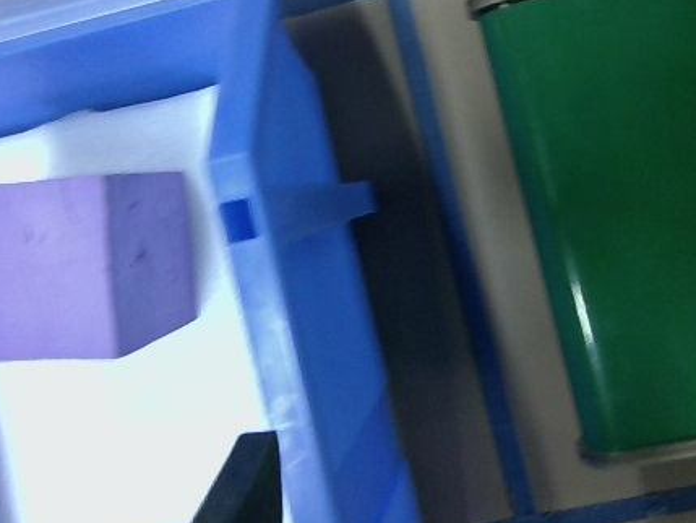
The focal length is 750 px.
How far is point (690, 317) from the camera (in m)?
0.236
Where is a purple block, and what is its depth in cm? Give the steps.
Position in the image: (64, 268)
Opposite edges: (53, 181), (69, 357)
Size in the image = √((69 - 53)² + (357 - 181)²) = 177 px
Real size ≈ 5.5 cm
Depth = focal length · real size / size in the image = 750 · 5.5 / 177 = 23.3 cm
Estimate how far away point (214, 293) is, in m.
0.291
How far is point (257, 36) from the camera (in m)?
0.221
